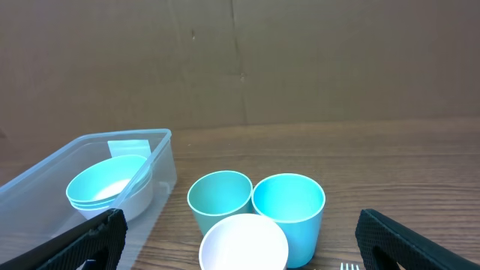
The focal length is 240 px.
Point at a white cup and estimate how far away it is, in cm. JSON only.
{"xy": [244, 243], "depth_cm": 22.3}
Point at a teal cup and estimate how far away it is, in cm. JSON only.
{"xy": [289, 194], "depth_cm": 29.5}
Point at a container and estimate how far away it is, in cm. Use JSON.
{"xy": [39, 214], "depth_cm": 35.2}
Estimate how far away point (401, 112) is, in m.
0.555
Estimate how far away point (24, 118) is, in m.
0.746
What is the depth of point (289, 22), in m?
0.512
